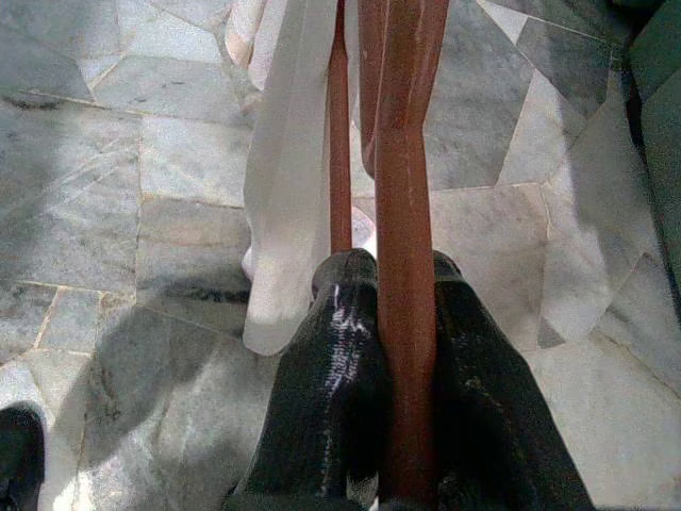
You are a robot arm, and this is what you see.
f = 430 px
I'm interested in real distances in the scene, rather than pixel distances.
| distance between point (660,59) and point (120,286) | 109.6 centimeters. |
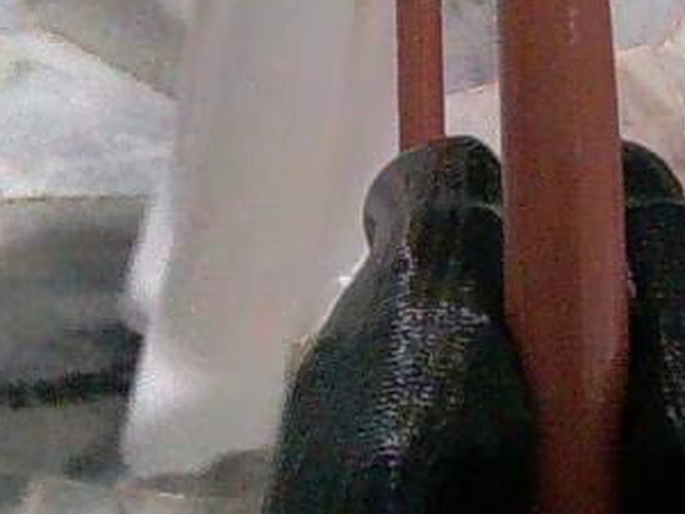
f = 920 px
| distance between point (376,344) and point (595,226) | 1.7 centimeters. |
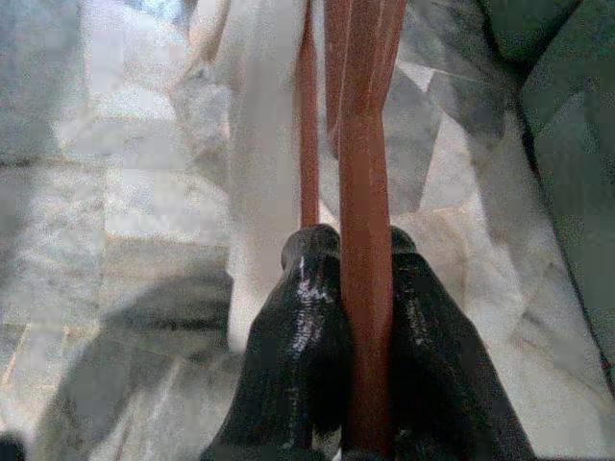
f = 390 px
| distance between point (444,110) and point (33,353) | 102.3 centimeters. |
